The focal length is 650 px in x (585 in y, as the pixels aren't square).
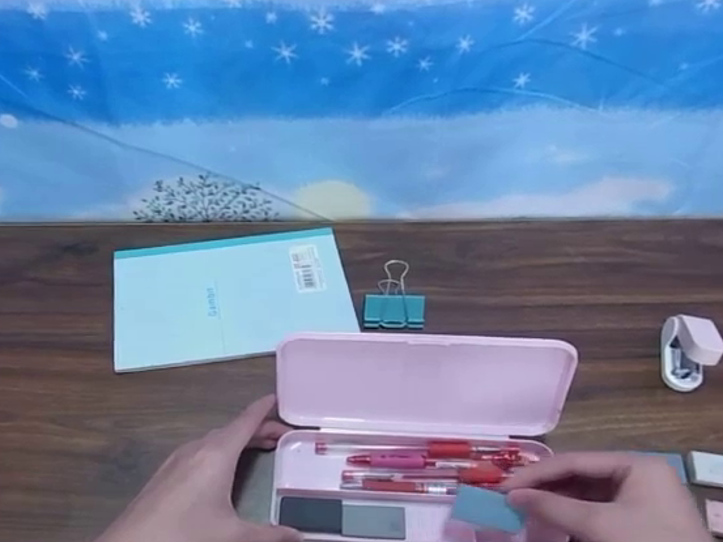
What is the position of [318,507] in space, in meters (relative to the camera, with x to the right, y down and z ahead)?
(-0.030, 0.187, 0.451)

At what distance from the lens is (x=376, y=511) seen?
451 millimetres

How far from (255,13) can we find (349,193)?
19.8 centimetres

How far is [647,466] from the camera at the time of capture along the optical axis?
38.9 cm

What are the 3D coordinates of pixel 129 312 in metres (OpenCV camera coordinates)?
(-0.202, 0.039, 0.549)

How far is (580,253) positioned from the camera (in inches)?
25.78

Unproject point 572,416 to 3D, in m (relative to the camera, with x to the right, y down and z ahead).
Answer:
(0.164, 0.129, 0.537)

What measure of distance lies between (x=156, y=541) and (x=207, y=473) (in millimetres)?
52

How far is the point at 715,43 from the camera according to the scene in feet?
1.886

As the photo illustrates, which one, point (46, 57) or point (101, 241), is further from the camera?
point (101, 241)

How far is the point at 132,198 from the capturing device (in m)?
0.617

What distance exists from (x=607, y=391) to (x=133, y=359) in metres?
0.388

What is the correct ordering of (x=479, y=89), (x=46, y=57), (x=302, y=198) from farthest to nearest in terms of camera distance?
1. (x=302, y=198)
2. (x=479, y=89)
3. (x=46, y=57)

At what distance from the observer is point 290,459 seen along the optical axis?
1.543 ft

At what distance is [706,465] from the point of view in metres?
0.506

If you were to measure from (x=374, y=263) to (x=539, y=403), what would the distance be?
0.215 metres

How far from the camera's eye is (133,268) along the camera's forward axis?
0.586 metres

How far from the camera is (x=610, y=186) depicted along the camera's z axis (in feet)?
2.185

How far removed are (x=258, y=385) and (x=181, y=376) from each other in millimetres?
64

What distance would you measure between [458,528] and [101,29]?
1.571ft

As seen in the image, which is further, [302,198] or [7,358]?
[302,198]

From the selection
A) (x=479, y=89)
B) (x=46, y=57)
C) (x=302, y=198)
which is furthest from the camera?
(x=302, y=198)
